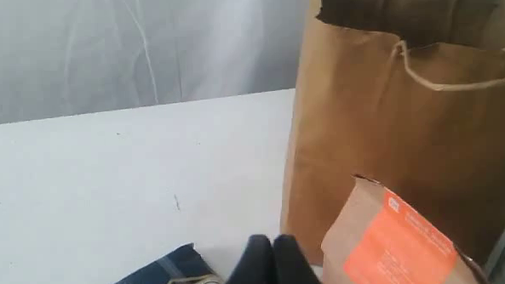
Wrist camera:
L/R of the bag located at [418, 93] w.r.t. gripper	right
forward end effector travel left to the bag located at [418, 93]	0.201 m
